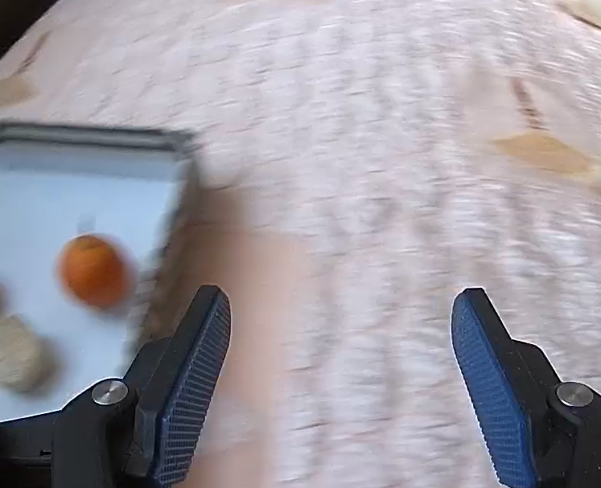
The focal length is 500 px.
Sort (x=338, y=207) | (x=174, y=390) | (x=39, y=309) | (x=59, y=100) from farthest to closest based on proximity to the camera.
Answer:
(x=59, y=100)
(x=338, y=207)
(x=39, y=309)
(x=174, y=390)

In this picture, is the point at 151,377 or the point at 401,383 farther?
the point at 401,383

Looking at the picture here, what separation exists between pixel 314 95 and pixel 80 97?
16.4 cm

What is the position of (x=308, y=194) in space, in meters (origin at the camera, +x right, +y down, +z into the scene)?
(0.004, -0.026, 0.259)

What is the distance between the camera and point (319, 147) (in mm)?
282

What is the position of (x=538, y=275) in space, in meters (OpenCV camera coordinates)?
(0.119, 0.018, 0.229)

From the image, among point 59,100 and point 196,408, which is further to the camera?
point 59,100

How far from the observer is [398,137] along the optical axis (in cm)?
28.9

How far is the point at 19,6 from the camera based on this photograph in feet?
1.642

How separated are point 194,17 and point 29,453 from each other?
38.1cm

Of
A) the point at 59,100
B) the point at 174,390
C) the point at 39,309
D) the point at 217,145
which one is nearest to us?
the point at 174,390

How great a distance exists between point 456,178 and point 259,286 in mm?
128

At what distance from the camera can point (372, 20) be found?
0.375 metres

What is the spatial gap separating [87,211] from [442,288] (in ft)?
0.609

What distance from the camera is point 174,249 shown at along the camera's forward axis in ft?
0.702

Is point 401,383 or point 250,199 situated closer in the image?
point 401,383

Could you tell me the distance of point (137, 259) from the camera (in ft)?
0.759

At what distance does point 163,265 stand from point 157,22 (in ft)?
0.873

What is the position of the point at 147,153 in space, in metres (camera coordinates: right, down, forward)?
(-0.080, -0.045, 0.247)

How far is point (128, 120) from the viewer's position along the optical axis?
296 millimetres

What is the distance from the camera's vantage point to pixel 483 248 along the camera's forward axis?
23.9cm

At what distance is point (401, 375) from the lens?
0.657ft

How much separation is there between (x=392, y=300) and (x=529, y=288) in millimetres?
70
